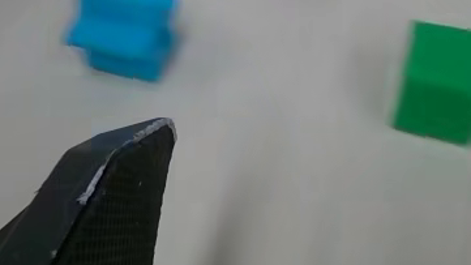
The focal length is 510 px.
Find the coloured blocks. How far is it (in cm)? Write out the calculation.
Pixel: (446, 80)
Edges: (436, 139), (458, 27)
Span in the image = √((458 - 436)² + (139 - 27)²) = 114 px
Actual span ≈ 3.9 cm
Depth = focal length × actual span / span in the image = 510 × 3.9 / 114 = 17.4 cm
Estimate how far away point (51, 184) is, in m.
0.068
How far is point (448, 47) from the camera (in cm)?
16.9
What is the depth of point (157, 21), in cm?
18.1
